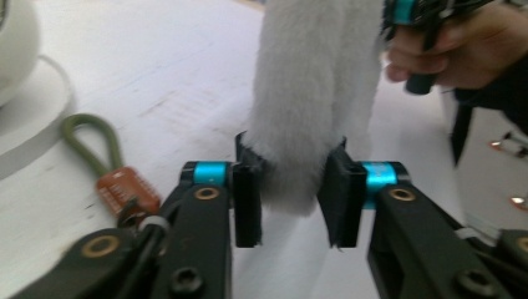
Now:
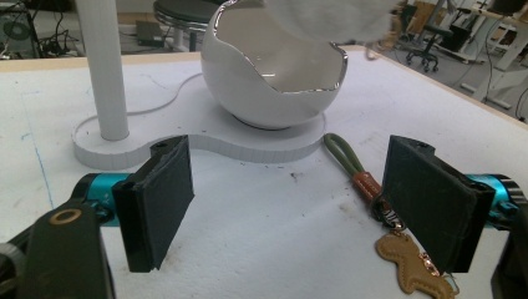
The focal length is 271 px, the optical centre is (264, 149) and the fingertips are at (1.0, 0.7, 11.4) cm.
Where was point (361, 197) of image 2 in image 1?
[111, 214]
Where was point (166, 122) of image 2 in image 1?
out of view
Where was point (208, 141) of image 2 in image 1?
out of view
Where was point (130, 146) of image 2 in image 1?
out of view
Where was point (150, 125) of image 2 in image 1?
out of view
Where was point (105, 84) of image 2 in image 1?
out of view
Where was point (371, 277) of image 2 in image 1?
out of view
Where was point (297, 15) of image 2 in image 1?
out of view
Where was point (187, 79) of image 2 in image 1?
out of view
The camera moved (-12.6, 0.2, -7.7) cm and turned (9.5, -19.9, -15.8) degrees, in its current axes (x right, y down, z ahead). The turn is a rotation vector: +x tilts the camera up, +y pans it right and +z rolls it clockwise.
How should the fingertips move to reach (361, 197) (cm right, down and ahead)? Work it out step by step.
In image 1: (111, 214)
Lens distortion: small
Corrected for the turn = (111, 214) rotated by (-9.5, 19.9, 15.8) degrees = (198, 223)
Parallax in x = 198 - 361 = -163 px
Pixels from centre = 198 - 264 = -66 px
Depth = (focal length * move right - pixels from centre * move ahead) / parallax = (271 * (-12.6) - (-66) * (-7.7)) / (-163) = (-3414.6 - 508.2) / (-163) = -3922.8 / (-163) = 24.1 cm
Right of the camera = (x - centre x) * depth / focal length = (361 - 264) * 24.1 / 271 = 8.6 cm
Down from the camera = (y - centre y) * depth / focal length = (197 - 149) * 24.1 / 271 = 4.3 cm
Offset = (right, down, depth) - fingertips = (8.6, 4.3, 24.1) - (1.0, 0.7, 11.4) = (7.6, 3.6, 12.7) cm
Between the fingers? no
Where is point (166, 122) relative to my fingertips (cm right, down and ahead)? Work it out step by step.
In image 1: out of view, so can't triangulate
Depth by eye ≈ 24.5 cm
Right of the camera = (x - centre x) * depth / focal length = (166 - 264) * 24.5 / 271 = -8.9 cm
Down from the camera = (y - centre y) * depth / focal length = (122 - 149) * 24.5 / 271 = -2.4 cm
Offset = (right, down, depth) - fingertips = (-8.9, -2.4, 24.5) - (1.0, 0.7, 11.4) = (-9.9, -3.1, 13.1) cm
Between the fingers? no
